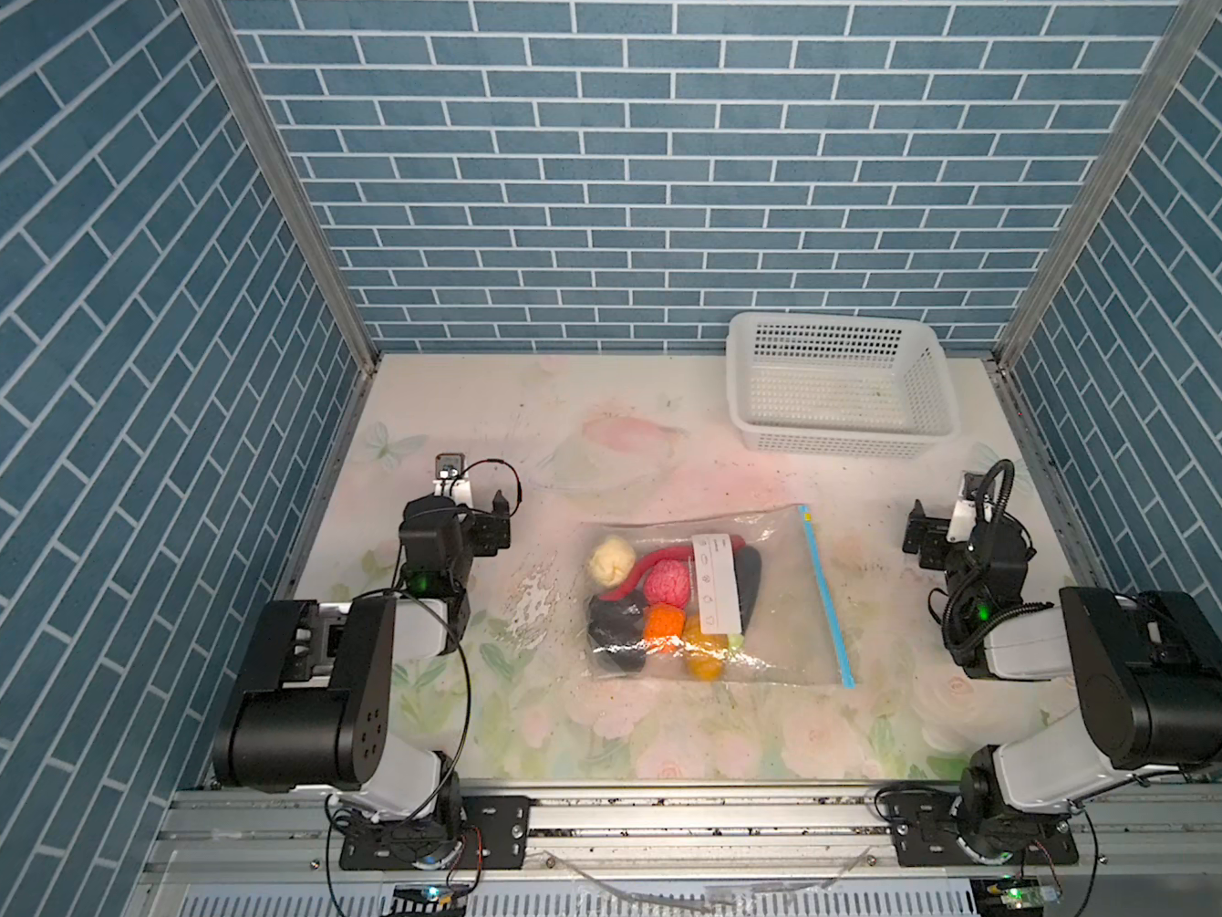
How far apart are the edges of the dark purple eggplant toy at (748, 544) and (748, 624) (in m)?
0.115
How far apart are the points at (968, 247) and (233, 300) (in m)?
1.096
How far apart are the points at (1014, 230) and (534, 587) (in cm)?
92.3
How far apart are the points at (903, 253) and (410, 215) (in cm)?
79.3
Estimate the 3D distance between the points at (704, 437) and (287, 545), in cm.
66.4
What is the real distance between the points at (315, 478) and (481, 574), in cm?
37.1
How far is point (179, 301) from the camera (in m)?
0.786
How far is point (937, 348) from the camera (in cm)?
111.3
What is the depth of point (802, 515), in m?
1.000
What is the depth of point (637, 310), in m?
1.195
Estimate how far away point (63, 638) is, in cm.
63.0
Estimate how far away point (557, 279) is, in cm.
114.1
